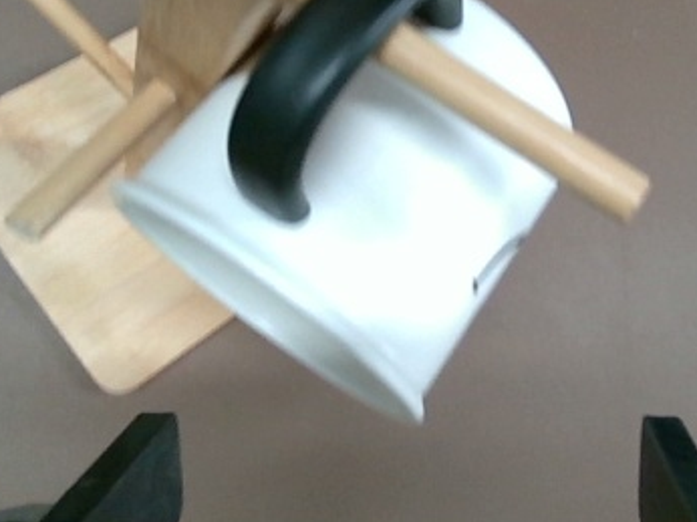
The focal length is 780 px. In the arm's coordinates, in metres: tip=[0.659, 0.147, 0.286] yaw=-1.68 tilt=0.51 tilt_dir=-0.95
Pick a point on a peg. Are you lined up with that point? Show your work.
Peg: at (504, 119)
Going straight down, the gripper lands at: (237, 400)
Error right in the picture ~ 0.005 m
Error up in the picture ~ 0.063 m
Picture right, in the arm's axes = (cos(yaw), sin(yaw)) = (cos(-1.68), sin(-1.68)) = (-0.109, -0.994)
Picture up, in the arm's axes = (-sin(yaw), cos(yaw)) = (0.994, -0.109)
Move = error right * picture right + error up * picture up = 0.005 * (-0.109, -0.994) + 0.063 * (0.994, -0.109) = (0.062, -0.012) m
Target = tip + move = (0.659, 0.147) + (0.062, -0.012) = (0.721, 0.135) m
Distance to move = sqrt(0.062**2 + (-0.012)**2) = 0.063 m
Lined up (within 0.02 m)? 0.063 >= 0.02, so no
